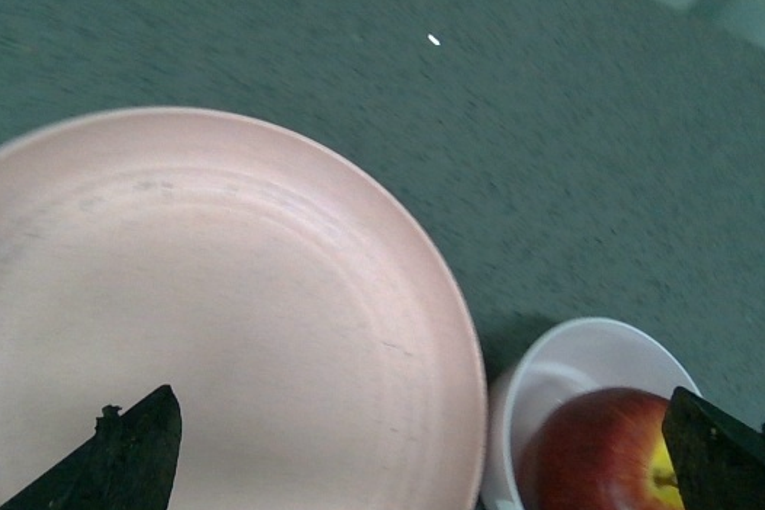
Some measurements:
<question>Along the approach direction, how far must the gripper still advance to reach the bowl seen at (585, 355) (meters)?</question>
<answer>0.154m.</answer>
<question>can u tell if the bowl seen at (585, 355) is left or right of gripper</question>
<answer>My answer: right.</answer>
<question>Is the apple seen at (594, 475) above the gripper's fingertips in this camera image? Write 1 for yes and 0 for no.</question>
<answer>0.</answer>
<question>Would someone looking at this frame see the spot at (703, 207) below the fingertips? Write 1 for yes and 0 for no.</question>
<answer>0.</answer>
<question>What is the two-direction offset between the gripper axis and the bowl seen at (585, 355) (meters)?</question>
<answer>It's 0.099m right and 0.098m down.</answer>
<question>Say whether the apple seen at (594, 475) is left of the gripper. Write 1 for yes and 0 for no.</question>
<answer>0</answer>
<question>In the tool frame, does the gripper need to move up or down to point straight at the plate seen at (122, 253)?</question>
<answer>Move the gripper down.</answer>
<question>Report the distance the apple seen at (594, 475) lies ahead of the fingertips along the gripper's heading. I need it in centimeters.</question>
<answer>About 7.7cm along the axis.</answer>
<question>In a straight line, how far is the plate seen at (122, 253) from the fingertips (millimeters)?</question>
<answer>About 173mm.</answer>
